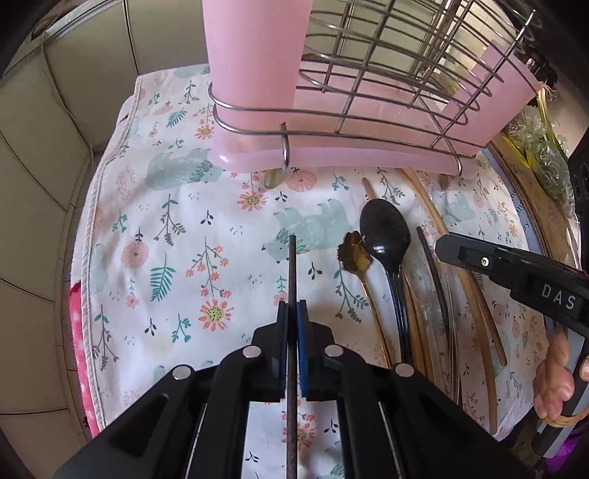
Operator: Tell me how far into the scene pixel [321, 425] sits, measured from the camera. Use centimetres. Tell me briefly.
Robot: Pixel [321, 425] sits 11.1 centimetres from the camera.
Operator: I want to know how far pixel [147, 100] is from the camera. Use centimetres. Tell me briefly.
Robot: From the viewpoint of this photo, pixel [147, 100] is 18.3 centimetres away.
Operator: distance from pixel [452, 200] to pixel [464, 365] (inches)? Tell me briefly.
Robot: The real-world distance between pixel [452, 200] and pixel [464, 365] is approximately 6.6 inches.
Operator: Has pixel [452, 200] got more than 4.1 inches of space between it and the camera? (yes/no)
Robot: Yes
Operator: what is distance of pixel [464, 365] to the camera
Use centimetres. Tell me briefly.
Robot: Seen from the camera, pixel [464, 365] lies at a depth of 13.3 centimetres.
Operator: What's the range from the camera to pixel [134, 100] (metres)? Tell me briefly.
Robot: Relative to the camera, pixel [134, 100] sits at a depth of 0.176 metres.
